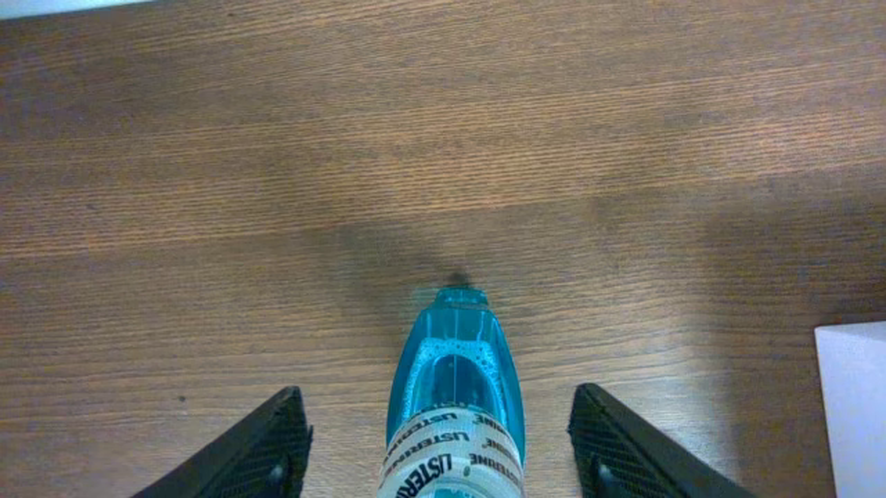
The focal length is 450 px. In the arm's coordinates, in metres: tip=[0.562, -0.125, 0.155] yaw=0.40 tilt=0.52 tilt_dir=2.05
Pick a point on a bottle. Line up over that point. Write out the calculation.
Bottle: pixel (454, 401)
Going straight down, the gripper lands at: (439, 408)
Offset right in the image: about 0.003 m
Offset up in the image: about -0.001 m
Image right, in the arm's axes = (cos(yaw), sin(yaw)) = (cos(0.40), sin(0.40)) = (0.921, 0.389)
Image up, in the arm's axes = (-sin(yaw), cos(yaw)) = (-0.389, 0.921)
Move = offset right * image right + offset up * image up = 0.003 * (0.921, 0.389) + (-0.001) * (-0.389, 0.921) = (0.003, 0.000) m
Target = tip + move = (0.562, -0.125) + (0.003, 0.000) = (0.565, -0.125) m
Length of the move = sqrt(0.003^2 + 0.000^2) = 0.003 m
Lined up before the move (within 0.02 m)? 0.003 < 0.02, so yes
